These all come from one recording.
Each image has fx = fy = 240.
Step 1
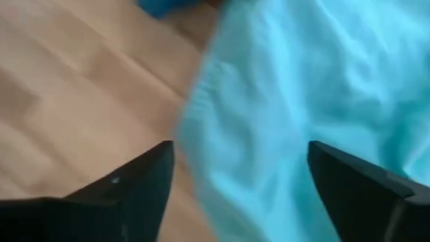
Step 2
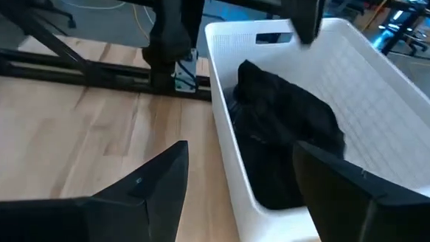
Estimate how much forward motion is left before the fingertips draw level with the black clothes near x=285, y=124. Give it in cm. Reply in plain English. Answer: About 25.7 cm along the axis.
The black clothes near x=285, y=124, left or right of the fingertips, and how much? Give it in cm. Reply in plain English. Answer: From here, 9.1 cm right.
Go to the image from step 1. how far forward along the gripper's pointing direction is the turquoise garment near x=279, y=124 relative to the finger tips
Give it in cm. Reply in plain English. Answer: 5.8 cm more.
